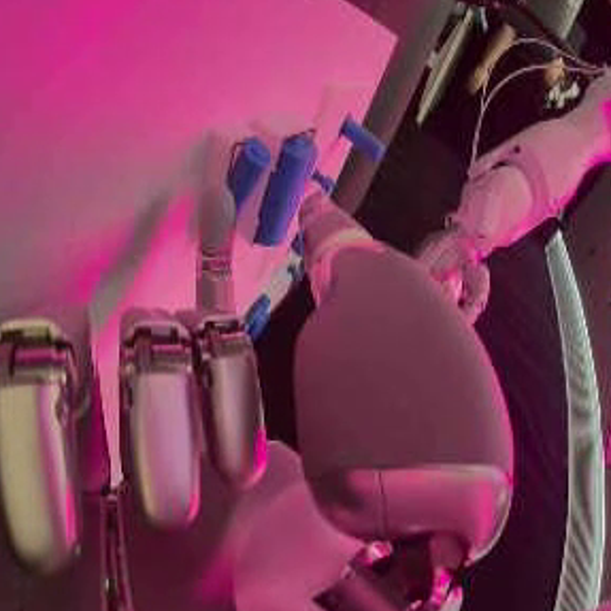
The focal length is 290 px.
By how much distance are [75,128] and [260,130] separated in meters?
0.090

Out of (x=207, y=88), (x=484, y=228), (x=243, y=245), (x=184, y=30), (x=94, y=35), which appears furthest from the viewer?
(x=484, y=228)

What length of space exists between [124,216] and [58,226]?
0.029 m

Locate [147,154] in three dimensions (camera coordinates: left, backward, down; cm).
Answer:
(6.0, -9.2, -4.7)

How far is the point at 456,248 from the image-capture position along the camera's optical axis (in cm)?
39.0

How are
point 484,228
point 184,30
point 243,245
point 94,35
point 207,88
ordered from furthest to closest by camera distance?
point 484,228, point 243,245, point 207,88, point 184,30, point 94,35

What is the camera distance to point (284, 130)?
143 millimetres

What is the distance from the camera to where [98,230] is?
0.089m

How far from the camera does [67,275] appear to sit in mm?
84

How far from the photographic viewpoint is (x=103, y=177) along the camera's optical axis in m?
0.079

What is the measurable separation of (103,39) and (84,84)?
1.2cm

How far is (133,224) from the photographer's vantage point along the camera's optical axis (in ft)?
0.343

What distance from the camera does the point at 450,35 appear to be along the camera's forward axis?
116.8 cm

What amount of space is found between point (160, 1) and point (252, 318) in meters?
0.307

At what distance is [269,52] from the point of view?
11.7cm

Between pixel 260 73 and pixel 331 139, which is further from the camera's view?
pixel 331 139

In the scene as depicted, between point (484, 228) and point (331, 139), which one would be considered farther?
point (484, 228)

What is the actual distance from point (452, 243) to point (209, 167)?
1.244 ft

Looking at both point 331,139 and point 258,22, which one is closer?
point 258,22

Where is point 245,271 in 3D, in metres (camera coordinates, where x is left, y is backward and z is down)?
(0.056, -0.264, -0.026)

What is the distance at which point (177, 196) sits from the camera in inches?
4.79

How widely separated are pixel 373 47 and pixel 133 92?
0.784 feet

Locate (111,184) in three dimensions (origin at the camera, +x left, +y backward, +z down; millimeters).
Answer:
(69, -83, -35)
